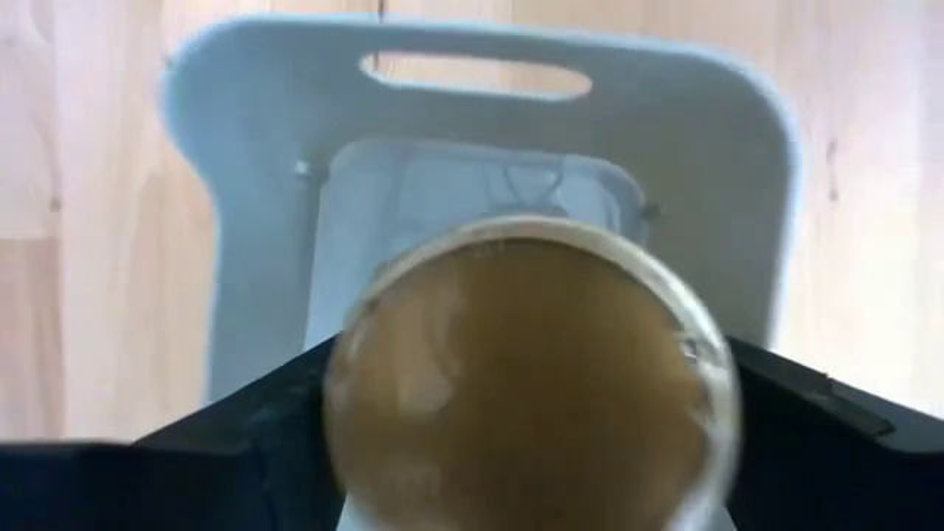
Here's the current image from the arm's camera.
Query: If I tell someone standing where the camera is to look right of the round tan-lidded spice jar at (533, 375) to find the lid at (369, 368), is that correct advice?
Result: no
Query: If you widened the canvas to add room next to the round tan-lidded spice jar at (533, 375) on the side away from the lid at (369, 368), which edge would you extend, left or right?
Result: right
